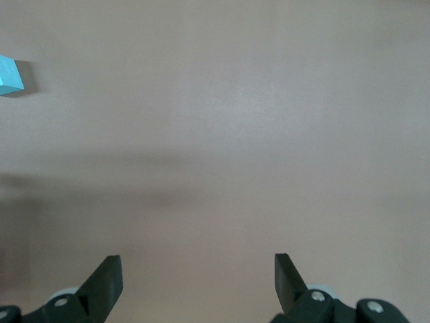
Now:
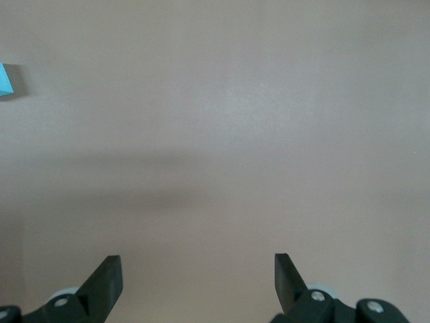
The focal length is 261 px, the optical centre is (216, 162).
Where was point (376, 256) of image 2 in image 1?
[382, 260]
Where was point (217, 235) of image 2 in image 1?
[224, 236]
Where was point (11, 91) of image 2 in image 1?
[22, 87]
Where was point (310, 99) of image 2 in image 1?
[320, 101]
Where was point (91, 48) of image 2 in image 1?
[102, 46]
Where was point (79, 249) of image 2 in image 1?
[86, 247]
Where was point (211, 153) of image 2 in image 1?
[220, 154]
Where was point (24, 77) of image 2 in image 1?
[35, 73]
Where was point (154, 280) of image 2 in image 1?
[159, 279]
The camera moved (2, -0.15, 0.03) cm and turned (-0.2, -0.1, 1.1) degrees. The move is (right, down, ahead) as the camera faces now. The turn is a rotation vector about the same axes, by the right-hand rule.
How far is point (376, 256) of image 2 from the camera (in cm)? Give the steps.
Match in image 1: (382, 260)
Lens distortion: small
Corrected for the turn = (382, 260) rotated by (0.2, 0.1, -1.1) degrees = (384, 256)
Disparity in x = 384 - 376 = 8 px, too small to triangulate
Depth ≈ 63.4 cm
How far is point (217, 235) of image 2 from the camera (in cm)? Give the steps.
Match in image 1: (224, 236)
Lens distortion: small
Corrected for the turn = (224, 236) rotated by (0.2, 0.1, -1.1) degrees = (226, 235)
Disparity in x = 226 - 217 = 9 px, too small to triangulate
Depth ≈ 60.9 cm
